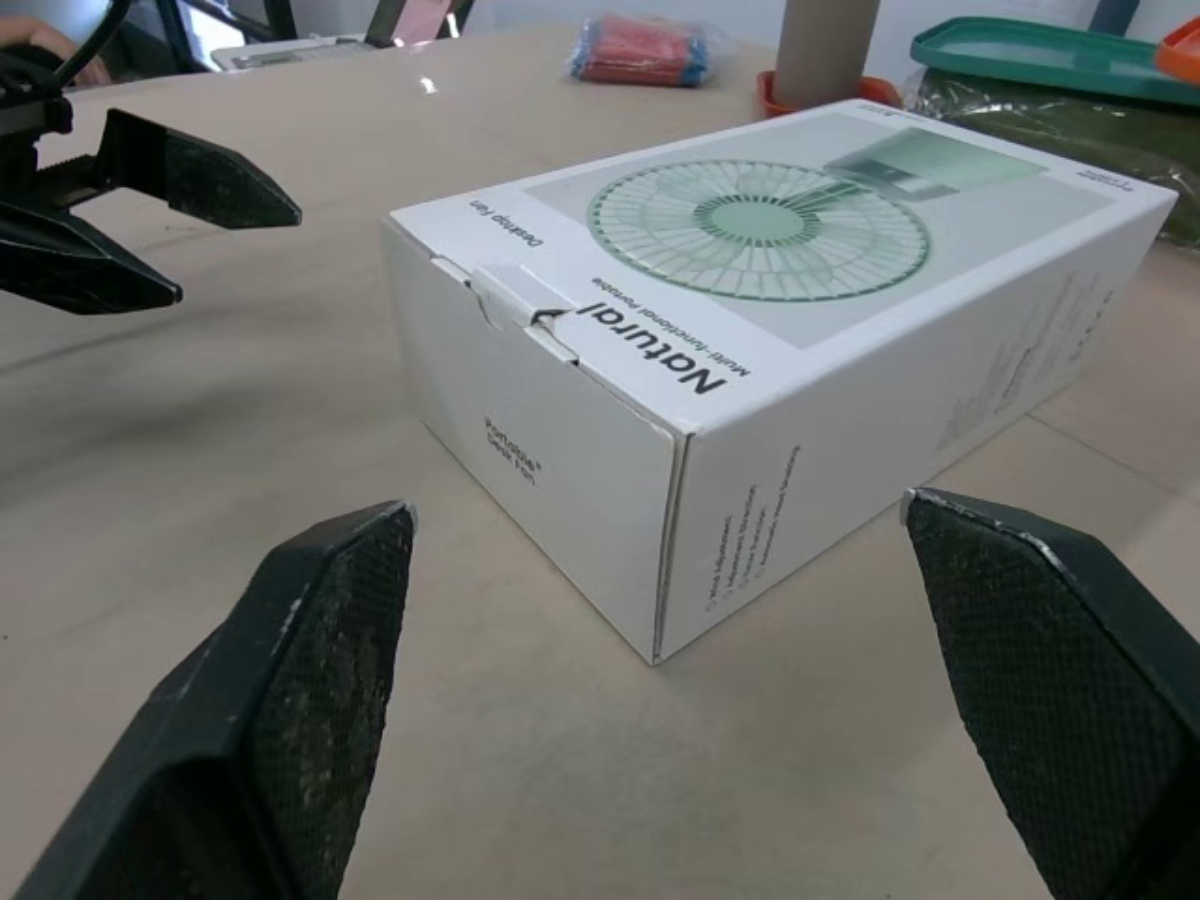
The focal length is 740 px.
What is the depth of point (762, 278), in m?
0.212
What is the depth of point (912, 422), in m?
0.226
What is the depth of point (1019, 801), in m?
0.077
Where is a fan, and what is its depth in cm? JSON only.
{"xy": [743, 229], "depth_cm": 23.7}
